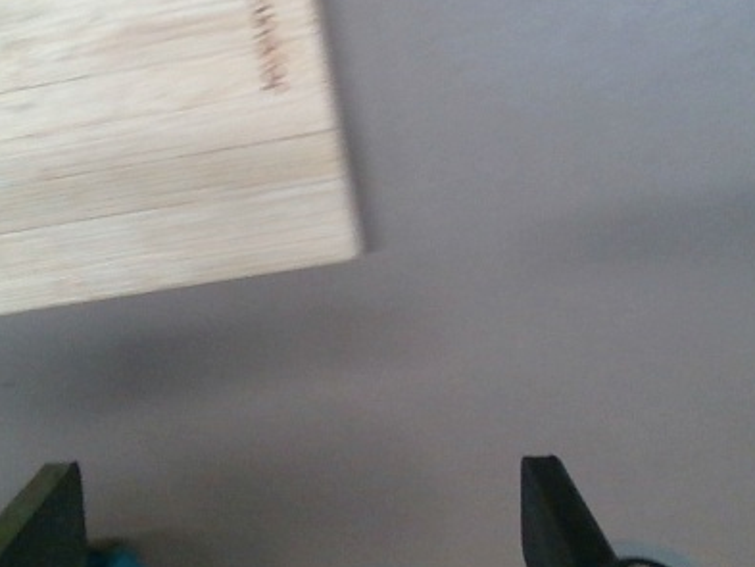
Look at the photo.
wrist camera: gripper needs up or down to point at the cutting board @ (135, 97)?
up
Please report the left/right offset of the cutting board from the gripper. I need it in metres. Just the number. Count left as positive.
0.090
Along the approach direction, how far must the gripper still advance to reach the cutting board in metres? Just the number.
0.192
